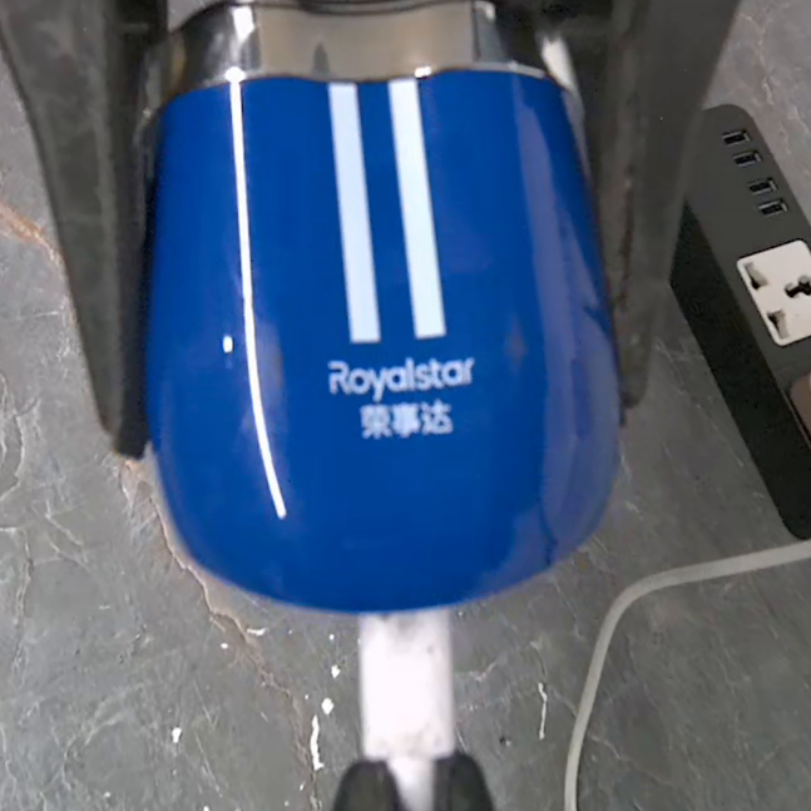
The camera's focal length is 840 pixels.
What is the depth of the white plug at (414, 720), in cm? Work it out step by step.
Actual span: about 1.0 cm
Edge pixels: (360, 723), (455, 719)
Span in pixels = sqrt((455 - 360)^2 + (723 - 719)^2) = 95 px
Distance = focal length * actual span / span in pixels = 840 * 1.0 / 95 = 8.8 cm
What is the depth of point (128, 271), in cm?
9.1
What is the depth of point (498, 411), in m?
0.084
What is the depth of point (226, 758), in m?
0.248
